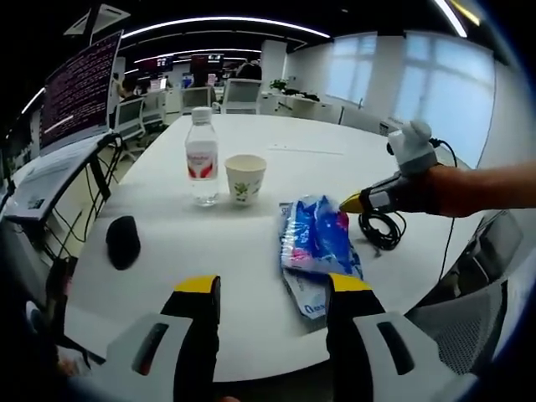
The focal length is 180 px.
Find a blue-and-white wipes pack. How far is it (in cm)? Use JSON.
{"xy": [316, 249], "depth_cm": 22.9}
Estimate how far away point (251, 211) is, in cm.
32.7
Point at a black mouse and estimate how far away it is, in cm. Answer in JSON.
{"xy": [126, 242], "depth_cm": 20.0}
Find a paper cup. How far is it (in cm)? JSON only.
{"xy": [252, 176], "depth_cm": 29.0}
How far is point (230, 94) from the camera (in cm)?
171.2
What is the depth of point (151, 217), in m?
0.27
